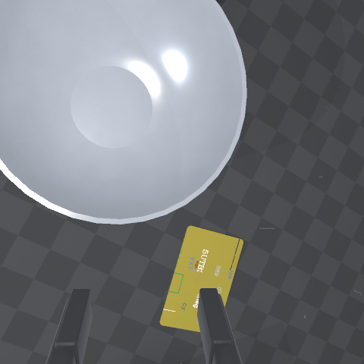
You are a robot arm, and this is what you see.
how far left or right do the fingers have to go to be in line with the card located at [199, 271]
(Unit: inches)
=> Something like 1.7 inches right.
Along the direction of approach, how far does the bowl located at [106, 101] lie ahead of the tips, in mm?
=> I'd say 149 millimeters.
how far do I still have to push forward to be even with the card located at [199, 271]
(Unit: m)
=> Estimated 0.118 meters.
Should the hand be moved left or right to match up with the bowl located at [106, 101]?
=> My answer: left.
